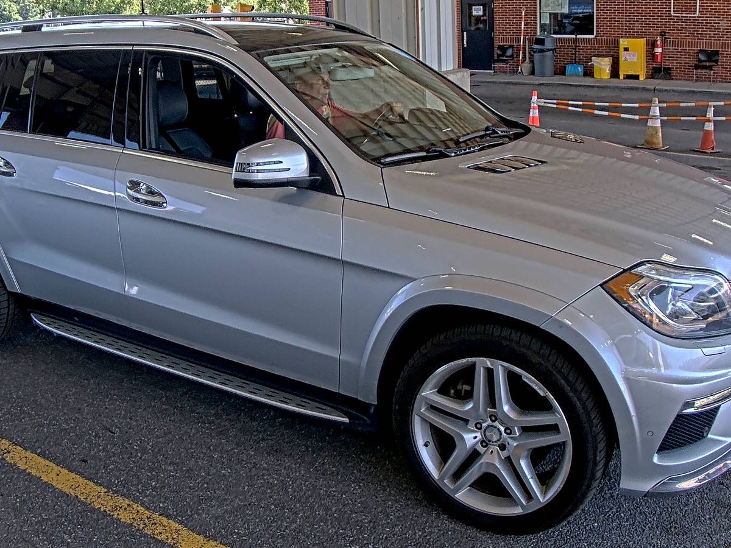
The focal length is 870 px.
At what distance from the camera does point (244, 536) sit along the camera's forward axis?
3.47 metres

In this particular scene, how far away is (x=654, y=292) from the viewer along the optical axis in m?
3.04

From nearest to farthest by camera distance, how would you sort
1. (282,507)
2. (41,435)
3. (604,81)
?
(282,507) → (41,435) → (604,81)

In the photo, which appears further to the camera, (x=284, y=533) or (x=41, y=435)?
(x=41, y=435)

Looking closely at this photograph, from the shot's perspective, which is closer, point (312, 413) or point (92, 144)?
point (312, 413)

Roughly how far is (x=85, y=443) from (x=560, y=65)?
23.5 meters

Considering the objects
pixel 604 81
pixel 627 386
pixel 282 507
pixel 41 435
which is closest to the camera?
pixel 627 386

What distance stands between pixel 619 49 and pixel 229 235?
879 inches

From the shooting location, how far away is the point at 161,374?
505cm

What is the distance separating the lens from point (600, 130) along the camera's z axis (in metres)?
14.9

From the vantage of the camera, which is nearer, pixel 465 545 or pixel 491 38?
pixel 465 545

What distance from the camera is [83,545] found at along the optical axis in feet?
11.2

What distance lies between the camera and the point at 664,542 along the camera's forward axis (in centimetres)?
339

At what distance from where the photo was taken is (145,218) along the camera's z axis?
13.8ft

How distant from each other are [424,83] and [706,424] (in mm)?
2389

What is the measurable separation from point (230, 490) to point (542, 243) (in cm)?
174

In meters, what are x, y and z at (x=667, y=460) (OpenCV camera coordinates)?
(1.07, 0.66, 3.12)

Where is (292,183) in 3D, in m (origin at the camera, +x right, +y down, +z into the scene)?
(-0.30, -0.37, 3.58)

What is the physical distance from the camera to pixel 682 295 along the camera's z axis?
3.08 metres

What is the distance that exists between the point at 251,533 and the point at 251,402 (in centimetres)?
116

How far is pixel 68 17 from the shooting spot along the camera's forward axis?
504 centimetres

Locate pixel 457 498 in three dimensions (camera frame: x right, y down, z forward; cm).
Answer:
(36, 89, 348)

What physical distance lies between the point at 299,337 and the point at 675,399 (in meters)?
1.56
